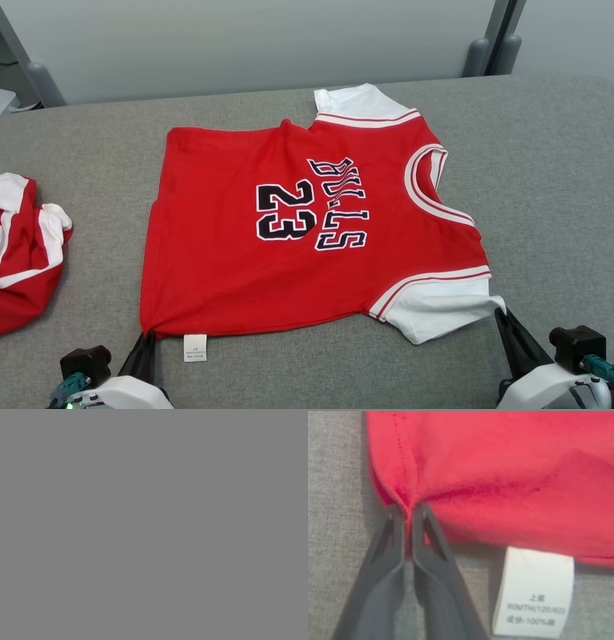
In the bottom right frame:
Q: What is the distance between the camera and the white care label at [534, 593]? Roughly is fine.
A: approx. 11cm
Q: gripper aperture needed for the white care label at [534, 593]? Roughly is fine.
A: approx. 3cm
